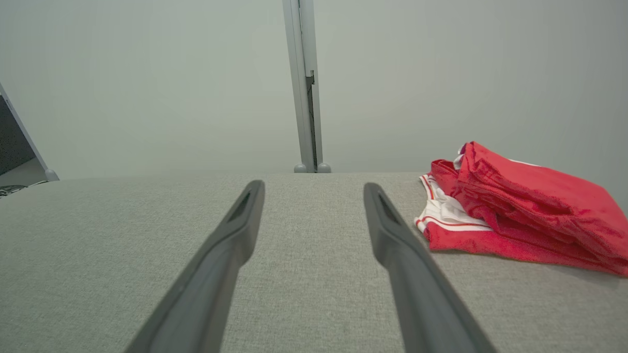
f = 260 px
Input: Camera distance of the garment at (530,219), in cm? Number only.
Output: 23.9
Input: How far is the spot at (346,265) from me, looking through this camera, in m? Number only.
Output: 0.252
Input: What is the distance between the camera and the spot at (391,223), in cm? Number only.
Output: 8.6
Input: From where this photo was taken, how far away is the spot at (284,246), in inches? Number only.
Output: 11.1
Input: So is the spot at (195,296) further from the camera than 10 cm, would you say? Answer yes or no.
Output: No.
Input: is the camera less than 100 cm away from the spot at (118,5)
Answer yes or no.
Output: Yes.
